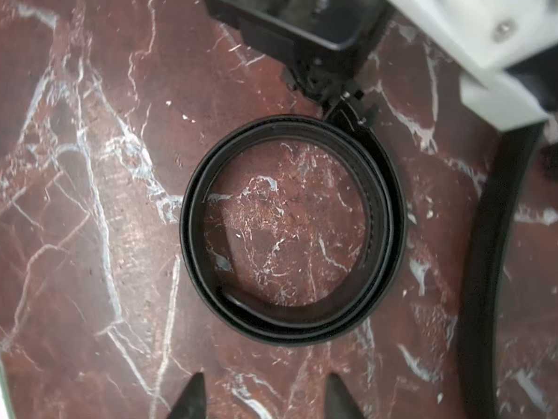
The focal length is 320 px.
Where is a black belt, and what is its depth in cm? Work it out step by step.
Position in the image: (341, 134)
Edge pixels: (187, 268), (401, 190)
Span in pixels = sqrt((401 - 187)**2 + (268 - 190)**2) = 228 px
Real span ~ 14.1 cm
Distance from the camera = focal length * real span / span in pixels = 320 * 14.1 / 228 = 19.8 cm
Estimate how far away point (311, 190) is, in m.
0.229
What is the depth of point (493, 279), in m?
0.200
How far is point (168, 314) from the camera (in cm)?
22.7
